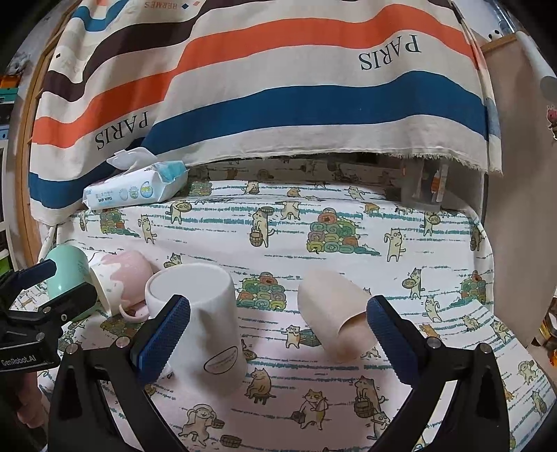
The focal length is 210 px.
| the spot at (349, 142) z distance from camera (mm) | 295 |
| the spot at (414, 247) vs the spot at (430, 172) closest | spot at (430, 172) |
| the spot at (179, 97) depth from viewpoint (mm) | 284 |
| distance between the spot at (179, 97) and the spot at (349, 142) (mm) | 294 |
